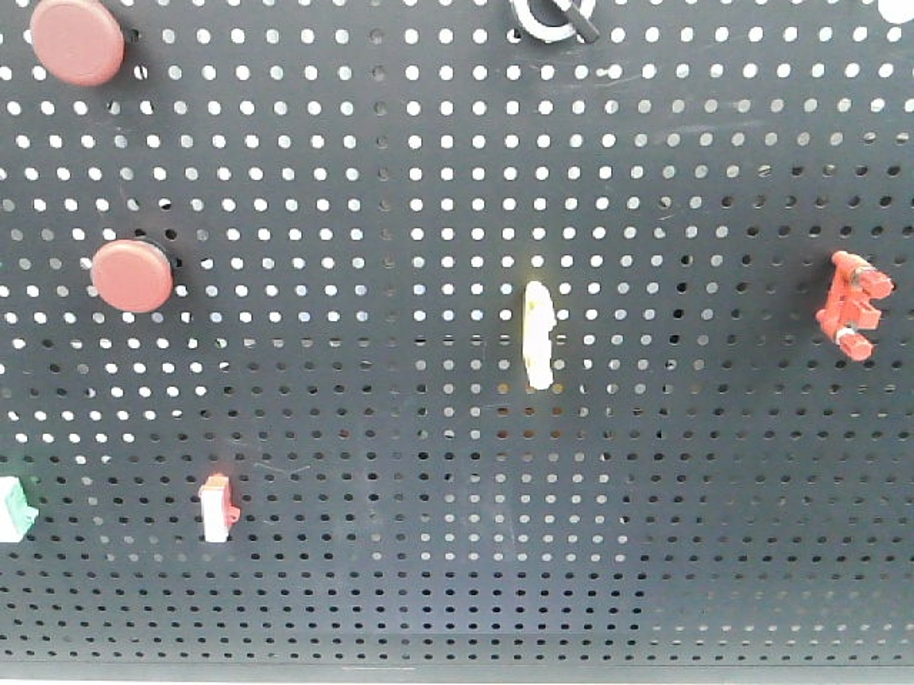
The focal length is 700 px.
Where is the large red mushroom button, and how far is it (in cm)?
(80, 42), 30.2 cm
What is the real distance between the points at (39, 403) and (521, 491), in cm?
29.1
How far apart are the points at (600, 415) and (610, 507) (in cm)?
6.9
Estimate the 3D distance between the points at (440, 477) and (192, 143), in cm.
23.5
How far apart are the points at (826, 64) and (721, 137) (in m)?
0.054
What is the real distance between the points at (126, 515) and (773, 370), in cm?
40.6
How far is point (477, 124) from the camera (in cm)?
34.1
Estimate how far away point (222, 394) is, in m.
0.407
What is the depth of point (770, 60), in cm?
32.9
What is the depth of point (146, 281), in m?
0.352
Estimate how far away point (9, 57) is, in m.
0.326
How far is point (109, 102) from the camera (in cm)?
33.6
